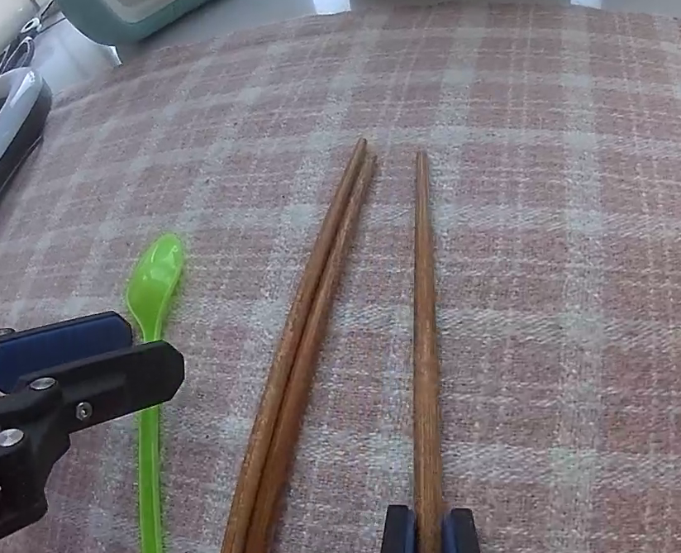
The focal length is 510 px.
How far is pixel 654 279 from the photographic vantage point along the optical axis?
133 millimetres

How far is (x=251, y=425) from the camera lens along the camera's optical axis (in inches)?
5.74

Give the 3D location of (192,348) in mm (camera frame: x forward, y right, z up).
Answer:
(167, -51, -23)

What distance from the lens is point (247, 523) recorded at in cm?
12.6

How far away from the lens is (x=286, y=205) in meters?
0.19

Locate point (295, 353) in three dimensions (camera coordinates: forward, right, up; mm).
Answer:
(150, -14, -23)

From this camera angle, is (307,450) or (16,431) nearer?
(16,431)

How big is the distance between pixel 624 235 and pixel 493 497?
92 mm

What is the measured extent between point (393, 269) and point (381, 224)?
1.9 centimetres

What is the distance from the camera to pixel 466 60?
0.21m

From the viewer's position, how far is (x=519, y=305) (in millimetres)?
141

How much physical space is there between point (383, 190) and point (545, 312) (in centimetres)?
7.2

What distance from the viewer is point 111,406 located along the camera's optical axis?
12.6 centimetres

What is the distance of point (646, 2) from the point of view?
0.22 m

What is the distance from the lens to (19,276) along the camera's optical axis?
0.747 ft

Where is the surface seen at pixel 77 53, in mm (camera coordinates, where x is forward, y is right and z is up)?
(379, -237, 209)

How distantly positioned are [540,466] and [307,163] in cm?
13.8

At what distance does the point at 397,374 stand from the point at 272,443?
4.1cm

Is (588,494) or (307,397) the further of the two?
(307,397)

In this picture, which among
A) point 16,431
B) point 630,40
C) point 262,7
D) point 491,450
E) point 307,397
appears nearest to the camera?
point 16,431

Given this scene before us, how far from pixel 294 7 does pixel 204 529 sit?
0.924ft

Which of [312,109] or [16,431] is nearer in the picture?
[16,431]

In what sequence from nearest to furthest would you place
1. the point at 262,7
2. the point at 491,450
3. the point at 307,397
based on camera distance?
the point at 491,450
the point at 307,397
the point at 262,7
